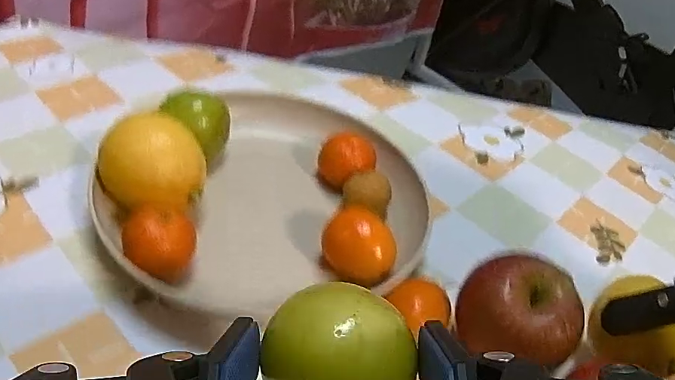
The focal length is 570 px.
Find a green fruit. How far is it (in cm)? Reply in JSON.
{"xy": [198, 117], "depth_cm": 33.5}
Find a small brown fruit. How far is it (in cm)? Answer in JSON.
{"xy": [368, 189], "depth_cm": 33.5}
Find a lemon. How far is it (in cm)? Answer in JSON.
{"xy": [151, 159], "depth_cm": 28.5}
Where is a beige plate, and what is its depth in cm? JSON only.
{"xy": [264, 261], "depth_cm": 30.7}
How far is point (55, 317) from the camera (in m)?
0.253
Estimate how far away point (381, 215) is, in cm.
33.9
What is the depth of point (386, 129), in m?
0.443
